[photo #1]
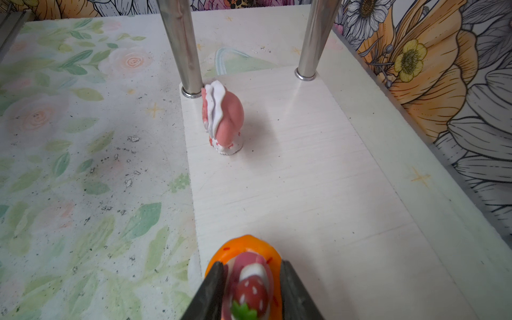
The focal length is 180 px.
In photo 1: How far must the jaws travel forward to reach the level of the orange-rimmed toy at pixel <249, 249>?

0.6 inches

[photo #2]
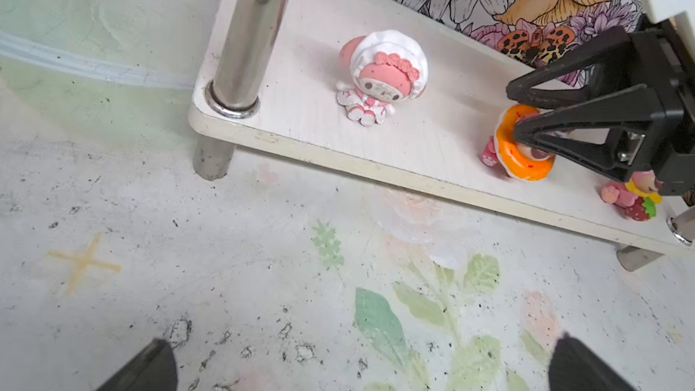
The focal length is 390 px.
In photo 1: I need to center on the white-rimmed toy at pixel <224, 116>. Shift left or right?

Left

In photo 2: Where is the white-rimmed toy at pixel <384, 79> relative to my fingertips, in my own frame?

Right by 0.5 inches, up by 0.5 inches and forward by 6.5 inches

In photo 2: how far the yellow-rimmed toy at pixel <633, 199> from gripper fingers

13.9 inches

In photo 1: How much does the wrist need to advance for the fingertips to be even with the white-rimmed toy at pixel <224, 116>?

3.4 inches

